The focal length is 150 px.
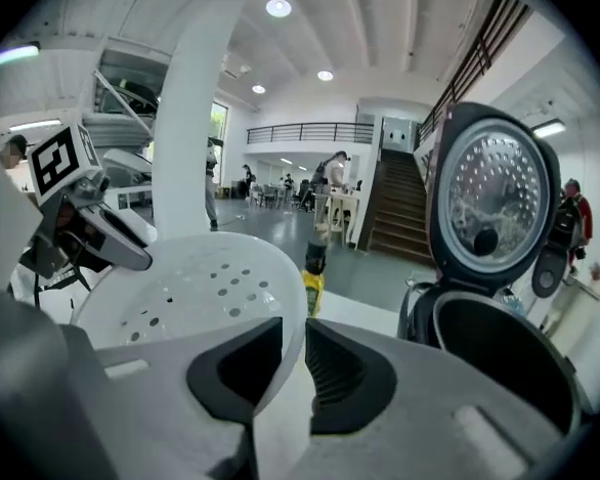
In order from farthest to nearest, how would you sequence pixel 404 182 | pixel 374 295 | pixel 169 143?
pixel 404 182 > pixel 374 295 > pixel 169 143

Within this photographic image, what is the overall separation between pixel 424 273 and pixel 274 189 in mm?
4354

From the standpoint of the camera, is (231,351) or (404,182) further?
(404,182)

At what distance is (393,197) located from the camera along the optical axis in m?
2.950

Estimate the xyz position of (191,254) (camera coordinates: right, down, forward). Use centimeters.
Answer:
(-14.2, 1.9, 17.8)

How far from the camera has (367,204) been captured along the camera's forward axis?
2070 mm

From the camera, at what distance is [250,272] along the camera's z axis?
16.6 cm

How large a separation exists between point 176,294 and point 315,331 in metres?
0.181

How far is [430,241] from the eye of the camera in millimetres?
186

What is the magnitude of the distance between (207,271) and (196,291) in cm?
2.9

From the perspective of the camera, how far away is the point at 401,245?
7.226ft

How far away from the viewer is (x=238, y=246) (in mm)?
176

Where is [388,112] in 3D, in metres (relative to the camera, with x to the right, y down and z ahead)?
(3.084, -4.423, 4.043)

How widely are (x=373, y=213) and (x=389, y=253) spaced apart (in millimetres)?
681

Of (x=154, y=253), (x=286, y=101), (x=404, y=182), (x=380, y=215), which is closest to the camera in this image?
(x=154, y=253)

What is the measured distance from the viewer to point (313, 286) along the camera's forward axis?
0.274m

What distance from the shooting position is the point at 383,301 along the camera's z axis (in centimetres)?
120.8

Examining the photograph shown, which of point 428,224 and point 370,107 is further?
point 370,107

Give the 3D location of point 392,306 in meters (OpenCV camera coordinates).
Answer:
(0.792, 0.564, 1.148)

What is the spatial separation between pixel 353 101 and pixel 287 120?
2.636 meters

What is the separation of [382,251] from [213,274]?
247.9 cm

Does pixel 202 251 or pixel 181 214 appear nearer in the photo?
pixel 202 251

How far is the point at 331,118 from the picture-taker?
476.3 cm
